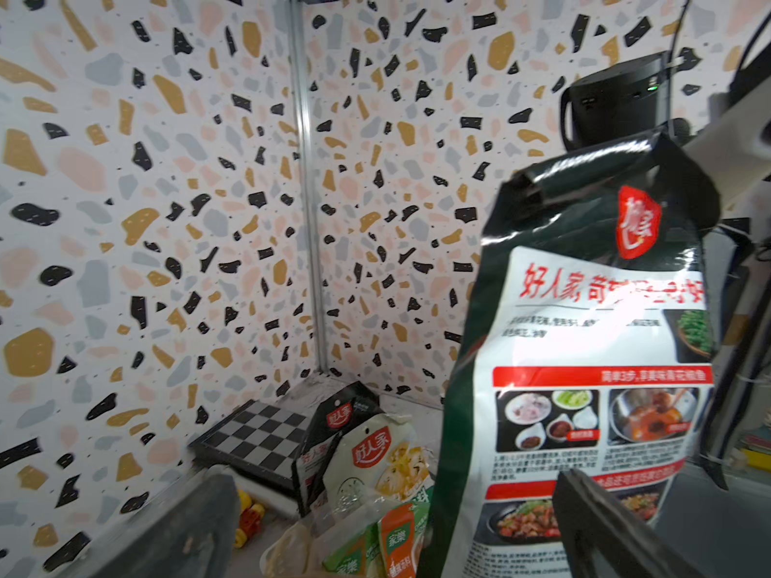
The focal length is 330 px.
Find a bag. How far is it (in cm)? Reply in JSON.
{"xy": [582, 375], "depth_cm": 13.1}
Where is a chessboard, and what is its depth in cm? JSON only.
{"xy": [255, 440], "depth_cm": 71.3}
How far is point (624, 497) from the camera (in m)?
0.144
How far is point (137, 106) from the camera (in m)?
0.549
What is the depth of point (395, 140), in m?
0.818
